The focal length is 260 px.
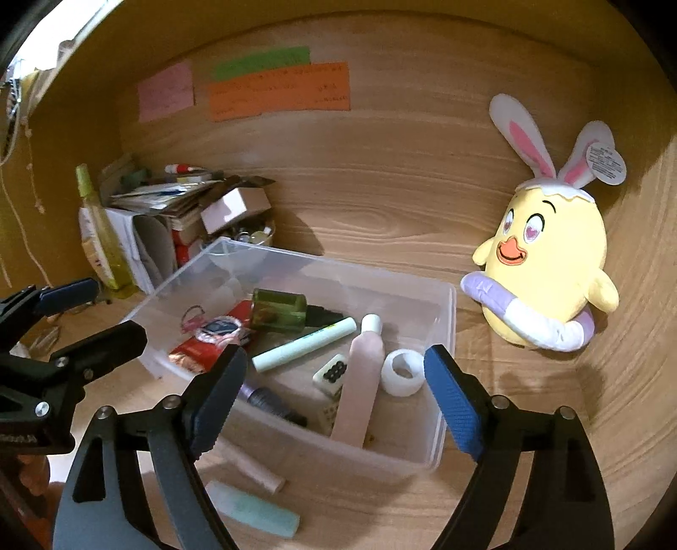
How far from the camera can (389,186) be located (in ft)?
1.018

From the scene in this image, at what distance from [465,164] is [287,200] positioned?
244 millimetres

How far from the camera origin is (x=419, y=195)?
0.306m

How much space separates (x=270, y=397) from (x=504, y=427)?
16.9 centimetres

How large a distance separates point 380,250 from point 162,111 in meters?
0.436

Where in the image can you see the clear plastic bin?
(405, 430)

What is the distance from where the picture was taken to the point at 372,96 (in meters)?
0.247

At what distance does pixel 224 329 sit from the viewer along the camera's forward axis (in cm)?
23.5

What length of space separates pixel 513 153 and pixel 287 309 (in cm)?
31.8

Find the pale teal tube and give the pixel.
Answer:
(253, 510)

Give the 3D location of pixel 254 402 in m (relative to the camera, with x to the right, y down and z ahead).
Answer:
(-0.061, 0.093, 0.179)

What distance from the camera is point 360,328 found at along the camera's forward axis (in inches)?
10.76

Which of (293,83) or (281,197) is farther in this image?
(281,197)

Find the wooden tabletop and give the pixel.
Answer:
(381, 508)

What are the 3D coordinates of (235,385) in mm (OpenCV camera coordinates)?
(-40, 42, 94)

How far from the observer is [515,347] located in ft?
0.778

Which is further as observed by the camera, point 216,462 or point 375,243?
point 375,243

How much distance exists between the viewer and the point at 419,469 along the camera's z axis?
10.0cm

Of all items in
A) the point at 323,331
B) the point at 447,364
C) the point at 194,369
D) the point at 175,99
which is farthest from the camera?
the point at 175,99

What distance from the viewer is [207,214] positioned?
1.019ft
